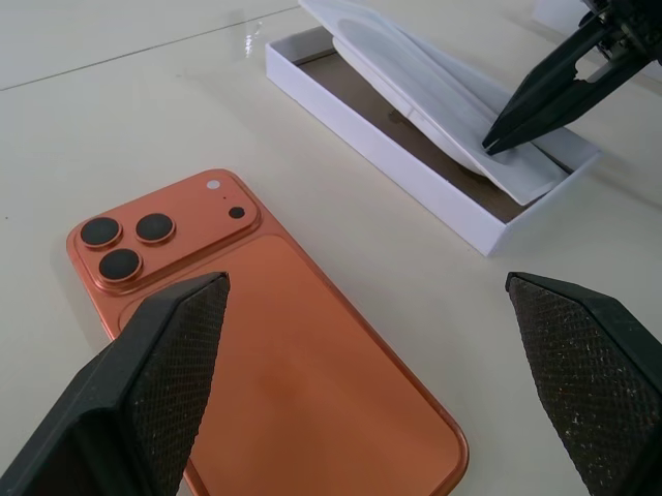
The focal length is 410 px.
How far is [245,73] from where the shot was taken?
0.254m

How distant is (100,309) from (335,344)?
8.6 centimetres

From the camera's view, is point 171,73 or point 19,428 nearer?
point 19,428

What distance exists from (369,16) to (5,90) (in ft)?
0.711

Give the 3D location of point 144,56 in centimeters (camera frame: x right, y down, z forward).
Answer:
(-11.9, -12.3, 25.7)

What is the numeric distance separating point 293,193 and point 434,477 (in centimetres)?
13.2

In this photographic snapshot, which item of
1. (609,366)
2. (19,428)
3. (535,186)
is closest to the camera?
(609,366)

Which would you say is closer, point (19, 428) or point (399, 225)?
point (19, 428)

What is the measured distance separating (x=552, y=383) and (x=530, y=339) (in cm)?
1.1

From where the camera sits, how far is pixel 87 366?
0.062 m

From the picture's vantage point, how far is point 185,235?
166mm

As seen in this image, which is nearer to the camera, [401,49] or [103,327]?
[103,327]

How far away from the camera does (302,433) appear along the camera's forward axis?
123 millimetres

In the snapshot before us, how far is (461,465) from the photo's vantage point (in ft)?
0.410

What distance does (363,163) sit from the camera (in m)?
0.215

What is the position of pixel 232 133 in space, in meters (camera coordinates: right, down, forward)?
(-0.053, -0.063, 0.220)

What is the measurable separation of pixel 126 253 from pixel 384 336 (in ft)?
0.342

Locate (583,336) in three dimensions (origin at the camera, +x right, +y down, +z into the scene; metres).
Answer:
(0.045, 0.016, 0.072)

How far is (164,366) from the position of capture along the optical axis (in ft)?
0.215

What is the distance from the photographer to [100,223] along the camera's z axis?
6.46 inches

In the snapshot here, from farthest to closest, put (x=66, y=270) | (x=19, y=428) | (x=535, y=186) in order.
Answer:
(x=535, y=186)
(x=66, y=270)
(x=19, y=428)

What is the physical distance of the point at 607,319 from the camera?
7.0 cm

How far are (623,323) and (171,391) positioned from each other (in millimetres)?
78
